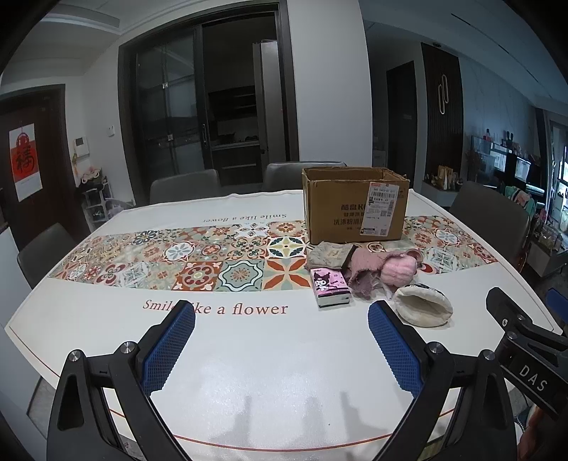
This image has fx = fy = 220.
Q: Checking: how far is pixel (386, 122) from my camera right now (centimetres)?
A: The depth is 302.3 cm.
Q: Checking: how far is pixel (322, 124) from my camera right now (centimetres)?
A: The depth is 142.6 cm.
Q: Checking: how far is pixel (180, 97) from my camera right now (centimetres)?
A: The depth is 139.2 cm.
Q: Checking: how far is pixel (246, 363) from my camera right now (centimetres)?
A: The depth is 25.1 cm.
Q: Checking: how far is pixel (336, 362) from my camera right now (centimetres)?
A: The depth is 24.1 cm.
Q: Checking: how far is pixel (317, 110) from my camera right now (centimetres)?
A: The depth is 137.7 cm.
